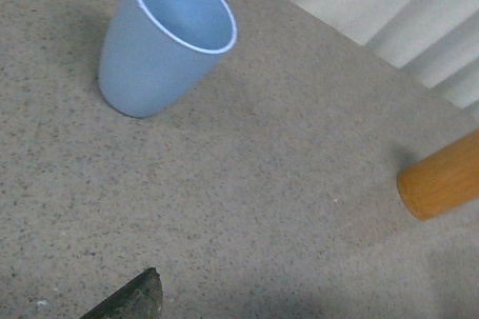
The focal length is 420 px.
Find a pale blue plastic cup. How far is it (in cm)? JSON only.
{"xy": [166, 60], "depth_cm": 27.7}
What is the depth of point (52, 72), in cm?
31.4
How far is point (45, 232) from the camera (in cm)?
26.6
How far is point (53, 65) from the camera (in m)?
0.316
